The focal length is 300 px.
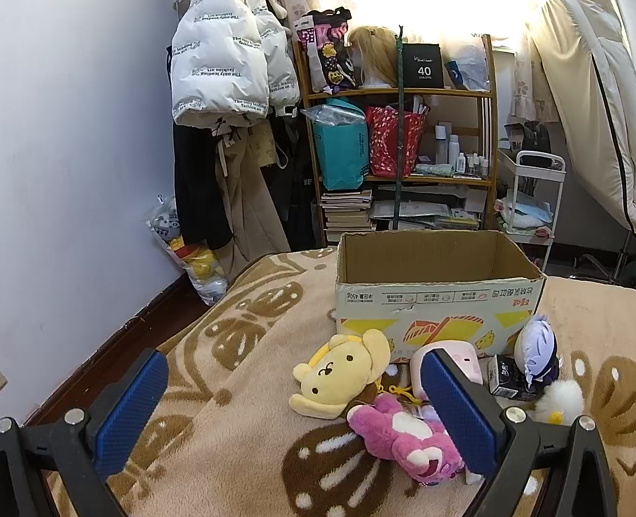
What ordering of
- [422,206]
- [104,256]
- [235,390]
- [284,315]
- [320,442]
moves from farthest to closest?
[422,206], [104,256], [284,315], [235,390], [320,442]

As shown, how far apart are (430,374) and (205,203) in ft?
3.35

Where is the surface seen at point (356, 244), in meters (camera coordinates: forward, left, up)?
(0.422, -0.054, 0.020)

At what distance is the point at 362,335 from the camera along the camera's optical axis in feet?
1.04

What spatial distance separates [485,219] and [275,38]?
1002mm

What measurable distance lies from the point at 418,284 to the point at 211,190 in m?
0.90

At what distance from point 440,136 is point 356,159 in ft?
1.12

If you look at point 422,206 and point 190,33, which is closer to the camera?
point 190,33

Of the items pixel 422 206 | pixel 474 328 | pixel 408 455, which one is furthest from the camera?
pixel 422 206

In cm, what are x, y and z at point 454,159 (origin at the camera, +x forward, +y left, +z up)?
(101.8, -52.6, 37.6)

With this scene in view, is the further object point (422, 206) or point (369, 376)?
point (422, 206)

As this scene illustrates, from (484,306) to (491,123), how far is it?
872mm

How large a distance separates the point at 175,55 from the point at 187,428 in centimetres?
89.4

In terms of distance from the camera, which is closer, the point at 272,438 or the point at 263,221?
the point at 272,438

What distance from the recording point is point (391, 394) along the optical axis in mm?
294

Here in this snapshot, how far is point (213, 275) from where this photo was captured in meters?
1.16

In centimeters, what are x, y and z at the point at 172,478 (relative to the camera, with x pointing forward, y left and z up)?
(21.8, 14.4, -22.6)

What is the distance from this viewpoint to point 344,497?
0.21m

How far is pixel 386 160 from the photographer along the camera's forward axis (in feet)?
3.30

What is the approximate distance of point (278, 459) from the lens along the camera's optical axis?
0.806 feet

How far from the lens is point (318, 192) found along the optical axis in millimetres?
1138

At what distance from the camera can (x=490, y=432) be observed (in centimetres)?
6.0

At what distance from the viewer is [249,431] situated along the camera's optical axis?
27.4 cm
